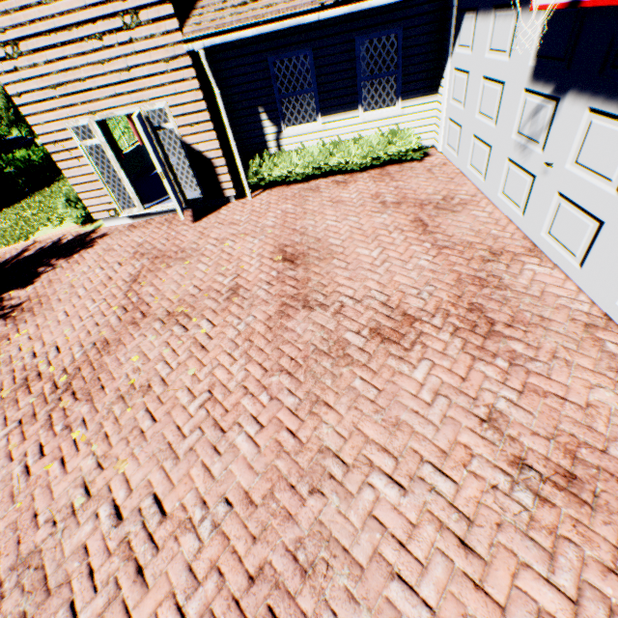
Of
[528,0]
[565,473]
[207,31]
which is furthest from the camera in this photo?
[207,31]

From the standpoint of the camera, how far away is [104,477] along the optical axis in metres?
3.28

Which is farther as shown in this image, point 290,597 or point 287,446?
point 287,446

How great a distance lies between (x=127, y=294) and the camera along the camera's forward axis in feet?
19.4

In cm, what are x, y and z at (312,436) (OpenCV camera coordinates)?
(3, 131, 316)

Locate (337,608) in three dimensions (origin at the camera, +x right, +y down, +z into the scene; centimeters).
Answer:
(20, 214, 221)

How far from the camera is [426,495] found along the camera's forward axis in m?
2.60

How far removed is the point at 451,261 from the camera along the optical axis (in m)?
4.79

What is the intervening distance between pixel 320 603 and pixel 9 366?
585cm

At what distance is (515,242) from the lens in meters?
4.81

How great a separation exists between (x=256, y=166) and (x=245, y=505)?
778cm

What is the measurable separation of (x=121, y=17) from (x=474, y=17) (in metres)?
6.54

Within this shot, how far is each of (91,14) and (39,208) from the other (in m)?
10.6

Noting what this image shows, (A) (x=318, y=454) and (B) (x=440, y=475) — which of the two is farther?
(A) (x=318, y=454)

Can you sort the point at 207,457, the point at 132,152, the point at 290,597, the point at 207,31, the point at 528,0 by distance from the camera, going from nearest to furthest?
the point at 290,597 → the point at 207,457 → the point at 528,0 → the point at 207,31 → the point at 132,152

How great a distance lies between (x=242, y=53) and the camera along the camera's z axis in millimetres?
7098

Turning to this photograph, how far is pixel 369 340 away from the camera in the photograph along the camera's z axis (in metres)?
3.95

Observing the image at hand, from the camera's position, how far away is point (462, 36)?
19.9ft

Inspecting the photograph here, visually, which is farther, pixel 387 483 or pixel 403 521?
pixel 387 483

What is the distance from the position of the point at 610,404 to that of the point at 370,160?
279 inches

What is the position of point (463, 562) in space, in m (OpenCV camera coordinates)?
(1.13, 1.85, 2.26)

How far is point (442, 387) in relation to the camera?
3283 millimetres

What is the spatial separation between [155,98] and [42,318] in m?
5.17
